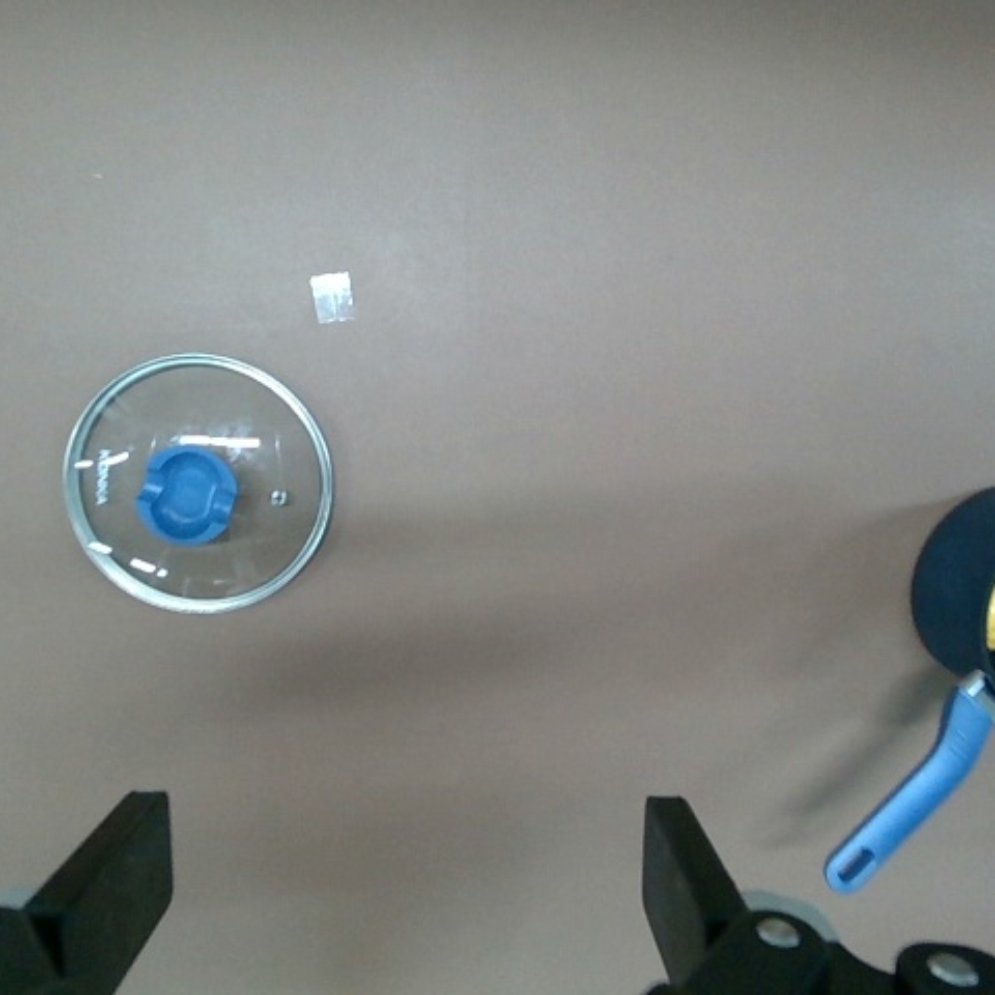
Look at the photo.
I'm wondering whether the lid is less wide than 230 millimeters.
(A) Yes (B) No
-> A
